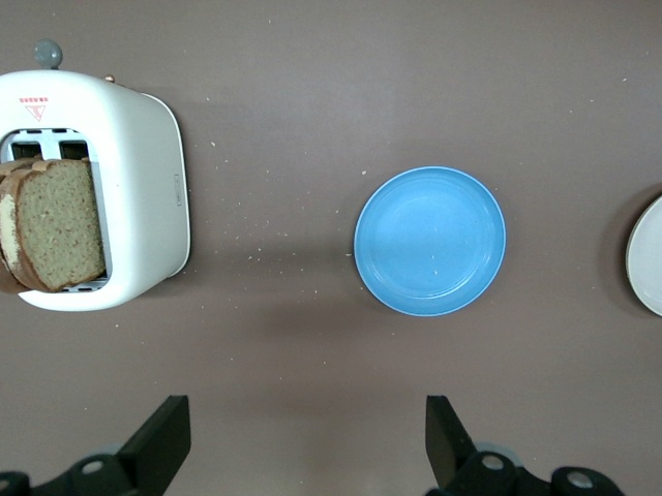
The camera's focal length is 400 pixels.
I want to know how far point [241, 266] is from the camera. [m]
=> I'd estimate 0.544m.
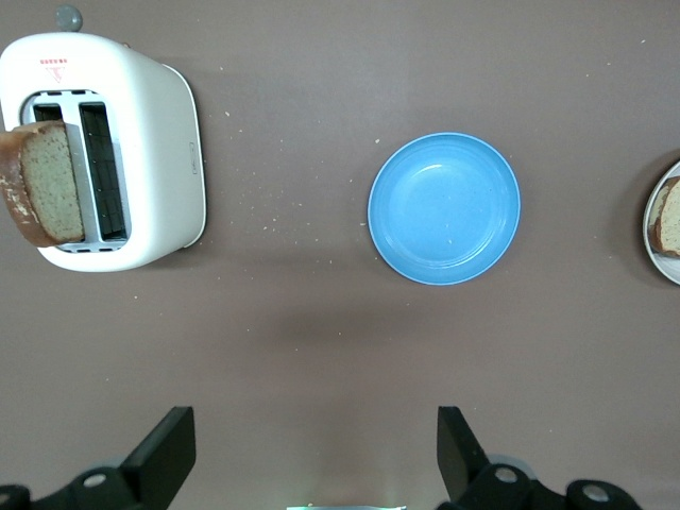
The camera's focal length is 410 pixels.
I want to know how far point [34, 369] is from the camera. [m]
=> I'd estimate 0.610m.
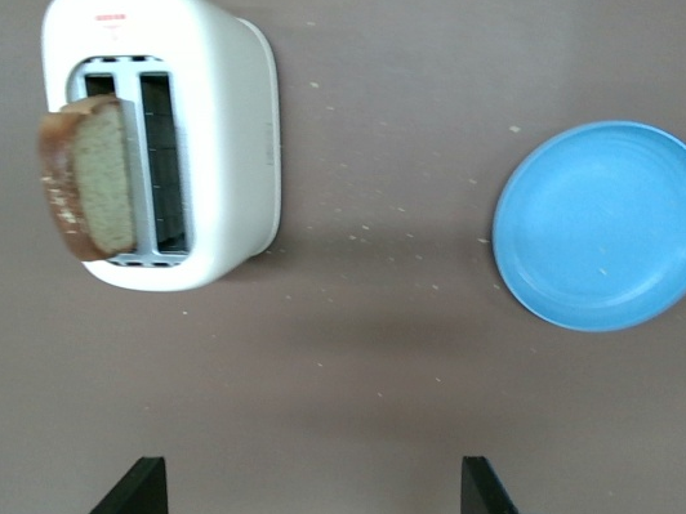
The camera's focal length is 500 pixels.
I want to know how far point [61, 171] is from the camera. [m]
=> I'd estimate 0.301m.
